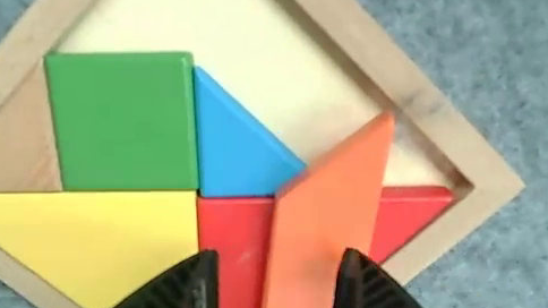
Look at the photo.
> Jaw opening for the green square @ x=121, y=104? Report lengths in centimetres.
3.5 centimetres.
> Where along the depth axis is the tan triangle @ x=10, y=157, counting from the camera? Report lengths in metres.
0.131 metres.
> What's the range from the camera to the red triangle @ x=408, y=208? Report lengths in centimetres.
13.5 centimetres.
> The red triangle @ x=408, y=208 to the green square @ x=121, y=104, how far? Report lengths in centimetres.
7.8 centimetres.
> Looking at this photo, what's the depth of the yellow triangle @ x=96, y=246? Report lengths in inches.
5.5 inches.
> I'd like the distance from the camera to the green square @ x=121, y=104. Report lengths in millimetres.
125 millimetres.
